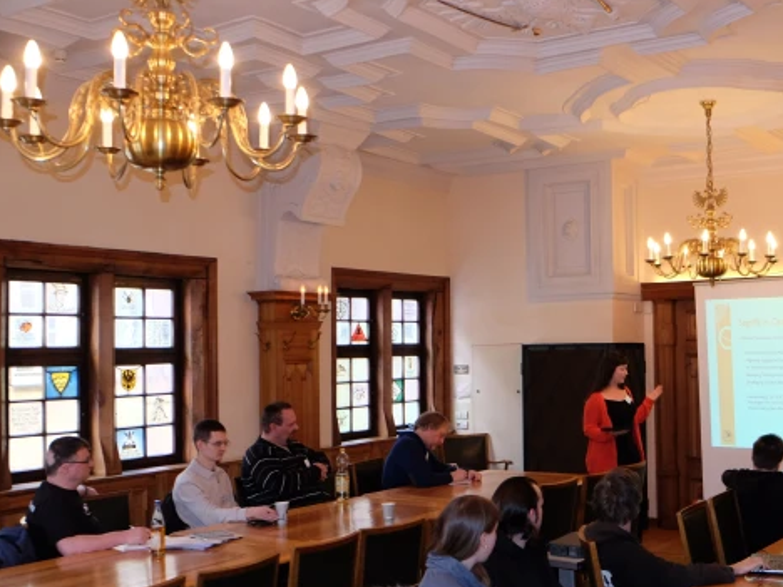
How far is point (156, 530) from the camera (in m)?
4.441
